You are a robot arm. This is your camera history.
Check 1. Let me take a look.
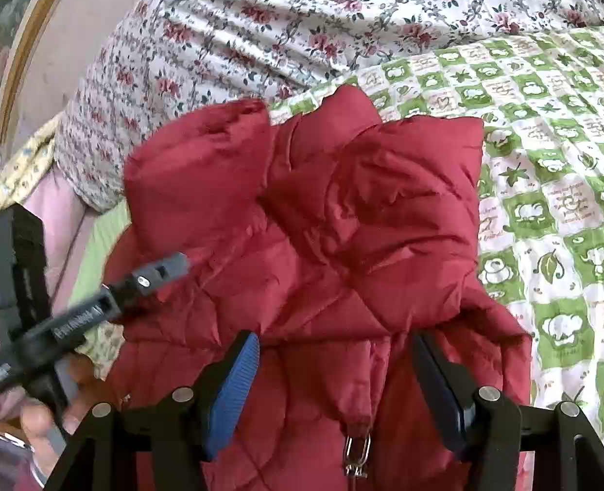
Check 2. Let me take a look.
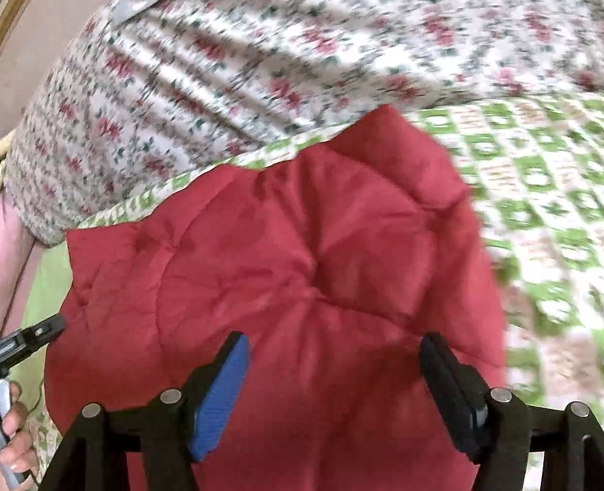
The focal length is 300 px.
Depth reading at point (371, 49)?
about 28.4 cm
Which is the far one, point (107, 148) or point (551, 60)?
point (107, 148)
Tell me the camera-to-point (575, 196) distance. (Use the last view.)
about 18.4 cm
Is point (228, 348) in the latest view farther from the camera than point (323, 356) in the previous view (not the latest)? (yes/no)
no
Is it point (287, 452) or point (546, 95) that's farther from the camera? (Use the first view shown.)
point (546, 95)
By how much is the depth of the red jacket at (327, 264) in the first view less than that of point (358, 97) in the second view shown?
10.8 cm
